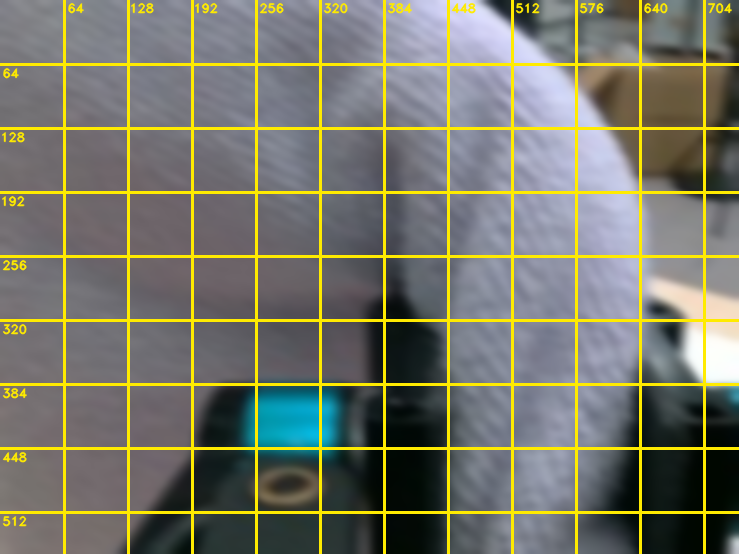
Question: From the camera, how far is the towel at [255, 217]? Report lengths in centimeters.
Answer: 9.4 centimeters

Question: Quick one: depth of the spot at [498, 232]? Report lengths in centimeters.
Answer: 8.3 centimeters

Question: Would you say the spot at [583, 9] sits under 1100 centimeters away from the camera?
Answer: yep

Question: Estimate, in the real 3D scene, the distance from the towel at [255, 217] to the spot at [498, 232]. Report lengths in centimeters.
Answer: 2.8 centimeters

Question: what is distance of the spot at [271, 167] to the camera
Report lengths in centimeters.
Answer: 9.2 centimeters

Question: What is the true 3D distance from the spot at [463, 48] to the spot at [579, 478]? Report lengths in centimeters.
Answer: 4.5 centimeters

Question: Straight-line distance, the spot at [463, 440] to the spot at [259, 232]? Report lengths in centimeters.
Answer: 3.3 centimeters

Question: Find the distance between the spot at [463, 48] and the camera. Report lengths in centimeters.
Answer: 8.7 centimeters

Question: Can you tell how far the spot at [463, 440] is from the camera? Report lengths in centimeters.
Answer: 8.2 centimeters

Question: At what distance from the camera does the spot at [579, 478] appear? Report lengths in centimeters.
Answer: 8.0 centimeters

